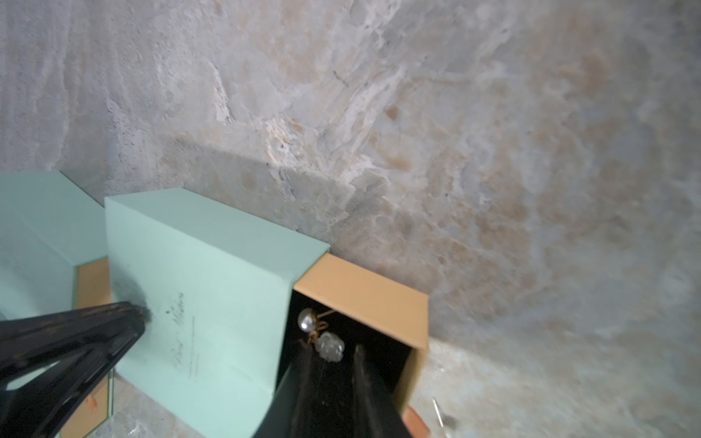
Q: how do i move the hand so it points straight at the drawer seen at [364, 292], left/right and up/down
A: Roughly 1.0 centimeters right and 2.7 centimeters up.
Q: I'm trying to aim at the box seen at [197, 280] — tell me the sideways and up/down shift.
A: 5.4 centimeters left and 2.6 centimeters up, then it's aligned.
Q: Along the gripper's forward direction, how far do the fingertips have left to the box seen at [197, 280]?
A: Looks like 1.2 centimeters.
